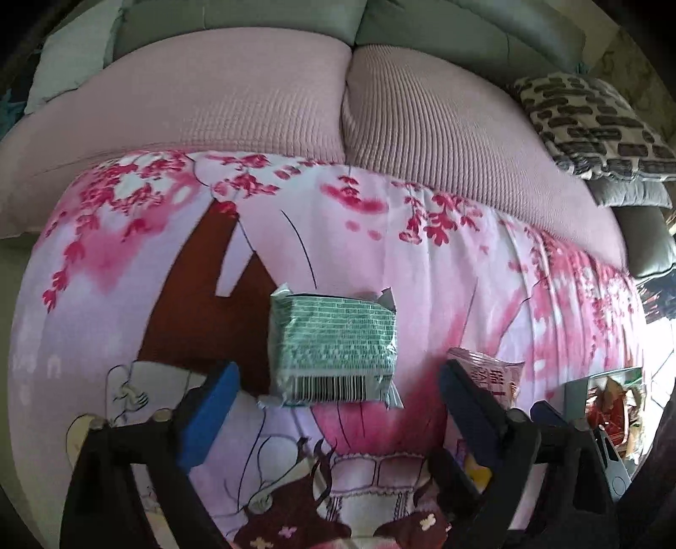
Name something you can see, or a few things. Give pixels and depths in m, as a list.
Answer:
- green packet (334,351): 0.116 m
- pink blossom-print cloth (423,275): 0.175 m

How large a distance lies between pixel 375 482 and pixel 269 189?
8.16 inches

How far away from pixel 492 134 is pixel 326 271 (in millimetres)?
342

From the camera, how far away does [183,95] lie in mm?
225

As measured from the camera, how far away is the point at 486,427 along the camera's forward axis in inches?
2.59

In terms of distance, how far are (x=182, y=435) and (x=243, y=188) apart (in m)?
0.163

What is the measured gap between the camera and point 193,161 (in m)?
0.174

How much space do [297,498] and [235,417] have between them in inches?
2.33

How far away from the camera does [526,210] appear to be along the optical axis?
24.8 centimetres

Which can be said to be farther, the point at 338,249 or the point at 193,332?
the point at 338,249

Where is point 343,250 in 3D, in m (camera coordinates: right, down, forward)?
(0.005, -0.026, 0.167)

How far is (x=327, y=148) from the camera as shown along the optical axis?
0.826ft

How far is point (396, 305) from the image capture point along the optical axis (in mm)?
162

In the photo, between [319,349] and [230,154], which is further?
[230,154]

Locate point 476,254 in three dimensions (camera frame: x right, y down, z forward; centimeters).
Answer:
(11.6, -3.0, 19.3)

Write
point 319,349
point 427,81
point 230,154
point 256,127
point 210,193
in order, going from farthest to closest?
point 427,81, point 256,127, point 230,154, point 210,193, point 319,349

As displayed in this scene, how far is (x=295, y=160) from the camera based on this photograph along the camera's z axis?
197mm

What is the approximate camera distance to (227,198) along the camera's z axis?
6.46 inches
